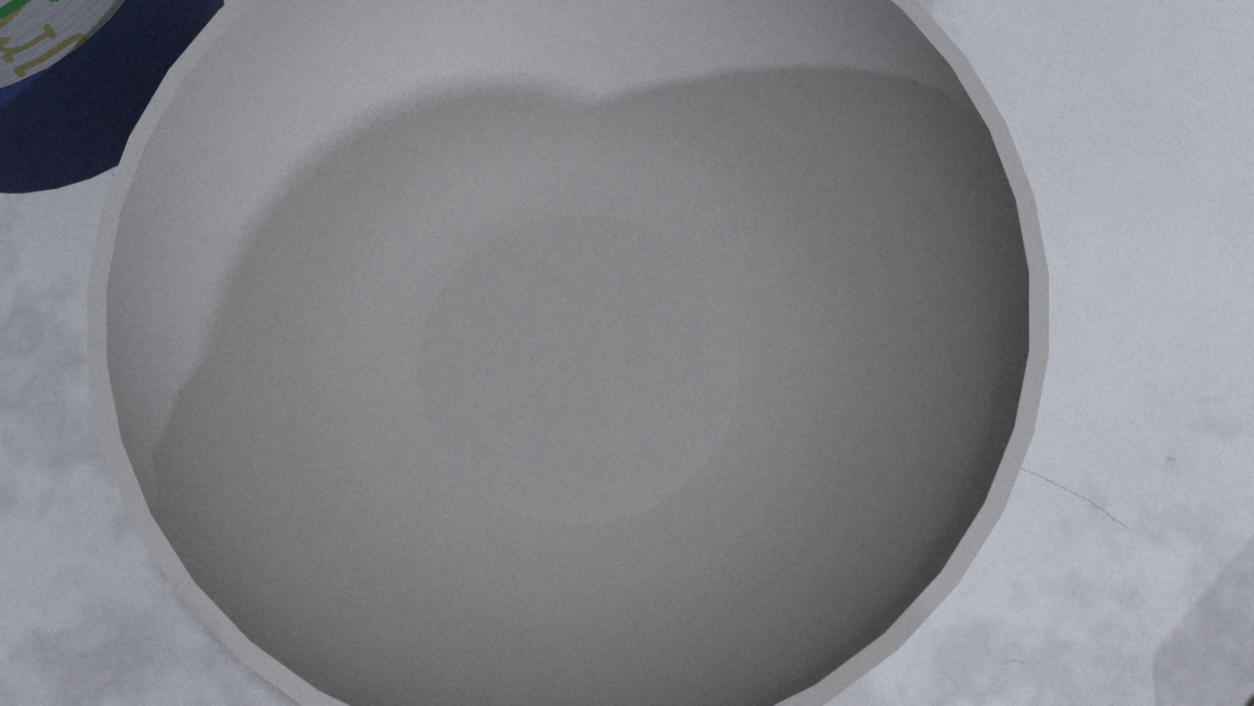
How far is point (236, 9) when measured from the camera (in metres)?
0.26

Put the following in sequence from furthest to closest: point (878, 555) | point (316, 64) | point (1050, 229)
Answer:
point (1050, 229), point (316, 64), point (878, 555)

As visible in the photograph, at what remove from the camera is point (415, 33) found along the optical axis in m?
0.29

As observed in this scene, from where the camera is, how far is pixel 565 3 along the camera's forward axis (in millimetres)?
290

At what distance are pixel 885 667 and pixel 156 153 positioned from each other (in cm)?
15.0

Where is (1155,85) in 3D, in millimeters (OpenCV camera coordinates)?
(102, -52, 310)

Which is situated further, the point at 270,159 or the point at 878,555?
the point at 270,159

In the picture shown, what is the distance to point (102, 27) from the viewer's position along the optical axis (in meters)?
0.27

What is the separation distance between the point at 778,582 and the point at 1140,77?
0.411ft

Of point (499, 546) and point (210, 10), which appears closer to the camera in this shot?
point (499, 546)

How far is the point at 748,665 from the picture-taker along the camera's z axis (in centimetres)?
25.4

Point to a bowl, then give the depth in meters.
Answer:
[567,343], 0.292 meters

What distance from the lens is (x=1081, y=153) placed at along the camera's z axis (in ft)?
1.00

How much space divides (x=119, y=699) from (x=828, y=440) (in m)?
0.13

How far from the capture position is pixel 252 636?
0.770 feet

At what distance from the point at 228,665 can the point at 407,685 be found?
4.6 cm

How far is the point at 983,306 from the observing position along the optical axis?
0.859 ft

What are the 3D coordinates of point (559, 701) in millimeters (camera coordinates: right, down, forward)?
(-11, 55, 254)
